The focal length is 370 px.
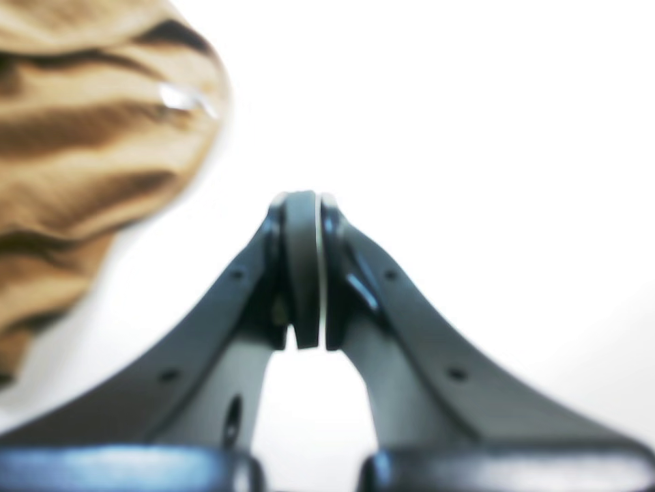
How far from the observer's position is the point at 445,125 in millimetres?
266

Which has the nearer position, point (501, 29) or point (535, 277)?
point (535, 277)

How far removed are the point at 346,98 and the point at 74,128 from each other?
0.573 ft

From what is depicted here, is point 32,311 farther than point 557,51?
No

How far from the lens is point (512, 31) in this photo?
31.6 centimetres

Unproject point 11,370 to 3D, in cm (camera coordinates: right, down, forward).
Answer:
(-15.0, 5.9, 17.1)

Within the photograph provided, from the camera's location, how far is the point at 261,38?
0.28 meters

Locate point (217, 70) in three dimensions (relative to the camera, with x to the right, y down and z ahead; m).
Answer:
(-0.075, -0.119, 0.252)

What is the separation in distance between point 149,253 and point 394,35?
0.24 meters

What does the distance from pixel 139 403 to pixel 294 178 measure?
19.2cm

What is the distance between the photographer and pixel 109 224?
0.649ft

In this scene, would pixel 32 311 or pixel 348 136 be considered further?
pixel 348 136

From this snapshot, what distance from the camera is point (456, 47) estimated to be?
0.30m

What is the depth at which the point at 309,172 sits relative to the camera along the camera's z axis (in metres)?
0.23

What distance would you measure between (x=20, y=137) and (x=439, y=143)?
256 mm

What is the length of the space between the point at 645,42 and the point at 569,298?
27.4 cm

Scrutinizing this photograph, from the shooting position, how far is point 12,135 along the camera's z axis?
0.669 feet

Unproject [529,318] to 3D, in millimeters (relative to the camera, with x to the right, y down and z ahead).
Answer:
(114, 41, 214)

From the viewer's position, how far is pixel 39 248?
0.18 m

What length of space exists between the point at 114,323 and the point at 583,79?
0.38 m

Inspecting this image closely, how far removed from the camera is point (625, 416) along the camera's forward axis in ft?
0.65
